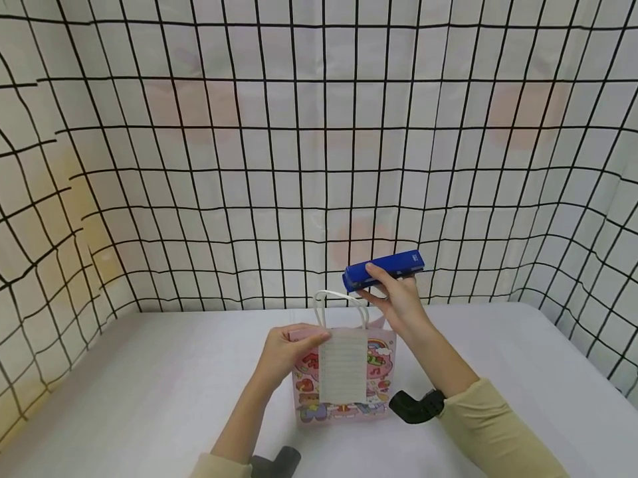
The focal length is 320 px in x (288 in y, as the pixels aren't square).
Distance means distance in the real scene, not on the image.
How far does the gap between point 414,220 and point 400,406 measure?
1.352 ft

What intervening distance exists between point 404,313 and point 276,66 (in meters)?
0.49

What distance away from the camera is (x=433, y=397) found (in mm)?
363

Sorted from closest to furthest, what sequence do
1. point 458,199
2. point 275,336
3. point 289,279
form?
point 275,336 < point 458,199 < point 289,279

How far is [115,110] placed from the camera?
0.58m

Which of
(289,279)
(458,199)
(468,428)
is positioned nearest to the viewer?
(468,428)

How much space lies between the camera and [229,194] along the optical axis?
65.3 centimetres

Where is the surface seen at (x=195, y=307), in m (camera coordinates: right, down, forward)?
(-0.297, 0.184, 0.787)

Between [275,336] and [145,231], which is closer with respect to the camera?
[275,336]

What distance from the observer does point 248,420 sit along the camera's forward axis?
14.94 inches

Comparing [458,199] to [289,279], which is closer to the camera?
[458,199]

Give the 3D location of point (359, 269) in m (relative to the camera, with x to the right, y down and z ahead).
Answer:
(0.062, 0.052, 0.482)

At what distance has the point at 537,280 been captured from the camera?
0.77 meters

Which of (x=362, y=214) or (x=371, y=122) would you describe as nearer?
(x=371, y=122)

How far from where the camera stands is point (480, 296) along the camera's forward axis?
773 mm

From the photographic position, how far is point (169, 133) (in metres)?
0.59

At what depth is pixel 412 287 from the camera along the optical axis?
42.3cm

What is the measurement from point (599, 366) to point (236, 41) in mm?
964

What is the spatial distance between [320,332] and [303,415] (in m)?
0.18

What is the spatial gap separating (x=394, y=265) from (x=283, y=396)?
0.28m

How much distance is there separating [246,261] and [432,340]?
0.47m

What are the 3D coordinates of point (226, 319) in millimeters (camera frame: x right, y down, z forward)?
(-207, 201, 732)

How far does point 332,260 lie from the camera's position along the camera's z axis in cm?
71.8
